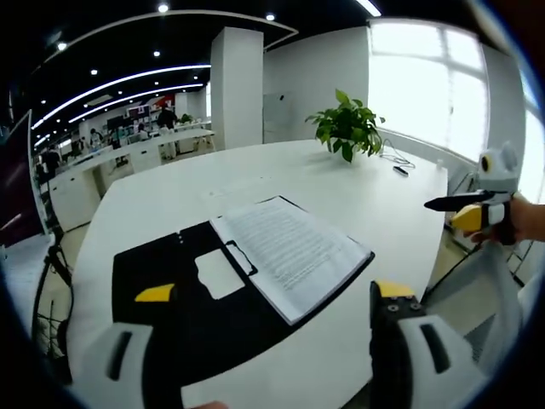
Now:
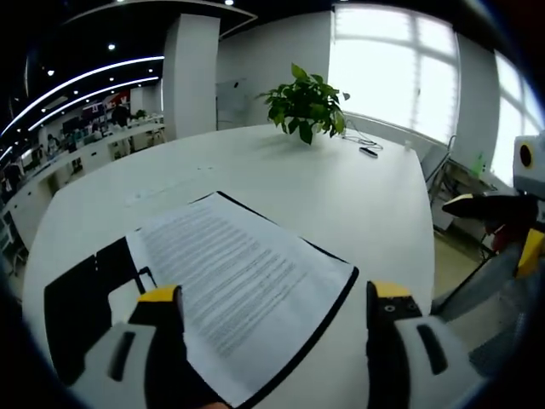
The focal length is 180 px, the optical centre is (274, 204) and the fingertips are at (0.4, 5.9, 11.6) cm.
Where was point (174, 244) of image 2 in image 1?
[253, 227]
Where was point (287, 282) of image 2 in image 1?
[329, 252]
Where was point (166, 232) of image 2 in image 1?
[246, 219]
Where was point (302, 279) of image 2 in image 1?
[339, 252]
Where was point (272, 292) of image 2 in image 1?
[320, 256]
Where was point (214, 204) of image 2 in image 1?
[278, 204]
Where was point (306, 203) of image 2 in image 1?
[345, 209]
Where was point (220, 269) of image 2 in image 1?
[287, 243]
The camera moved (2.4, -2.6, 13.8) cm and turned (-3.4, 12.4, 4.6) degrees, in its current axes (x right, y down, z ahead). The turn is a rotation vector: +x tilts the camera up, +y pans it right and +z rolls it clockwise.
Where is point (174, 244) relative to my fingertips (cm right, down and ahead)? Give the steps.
Same point in image 1: (253, 227)
Lens distortion: too large to triangulate
Depth ≈ 23.1 cm
Right of the camera ≈ -14.8 cm
Down from the camera ≈ 6.0 cm
Offset = (right, down, depth) - fingertips = (-14.8, 6.0, 23.1) - (0.4, 5.9, 11.6) = (-15.2, 0.1, 11.5) cm
If I closed now, would that point be between the fingertips? no
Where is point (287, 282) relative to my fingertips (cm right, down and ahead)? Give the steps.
Same point in image 1: (329, 252)
Lens distortion: small
Corrected for the turn = (329, 252) rotated by (3.4, -12.4, -4.6) degrees = (291, 236)
Parallax in y = 236 - 282 = -46 px
Pixels from centre = 236 - 204 = 32 px
Depth = (focal length × move down - pixels from centre × move ahead) / parallax = (180 × (-2.6) - 32 × 13.8) / (-46) = (-468 - 441.6) / (-46) = -909.6 / (-46) = 19.8 cm
Right of the camera ≈ 1.5 cm
Down from the camera ≈ 9.2 cm
Offset = (right, down, depth) - fingertips = (1.5, 9.2, 19.8) - (0.4, 5.9, 11.6) = (1.1, 3.3, 8.2) cm
If I closed now, would that point be between the fingertips? no
